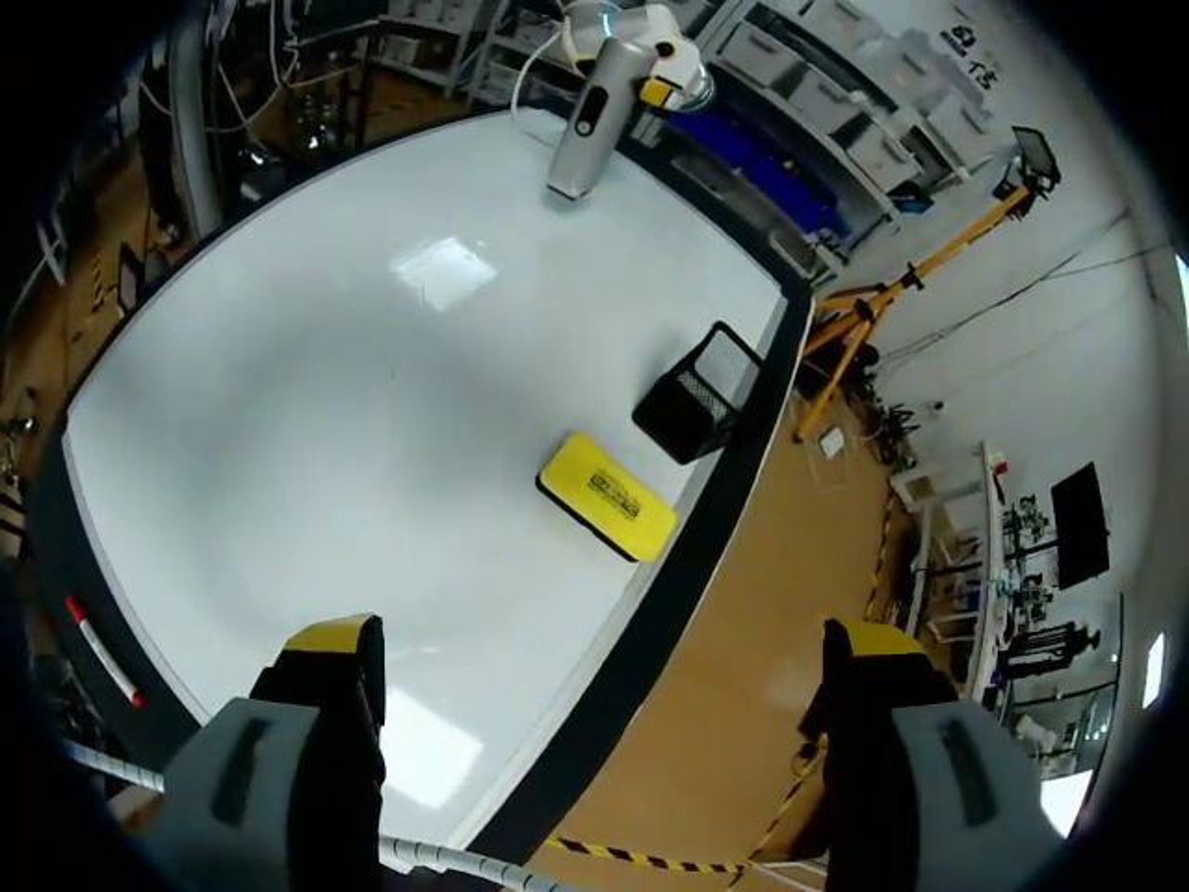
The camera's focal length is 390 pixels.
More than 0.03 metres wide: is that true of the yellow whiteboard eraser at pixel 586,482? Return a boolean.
True
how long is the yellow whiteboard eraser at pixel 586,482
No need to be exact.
Approx. 0.11 metres.
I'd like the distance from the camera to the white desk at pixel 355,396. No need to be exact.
Approx. 0.26 metres.
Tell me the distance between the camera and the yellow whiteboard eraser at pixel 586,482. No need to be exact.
Approx. 0.29 metres.
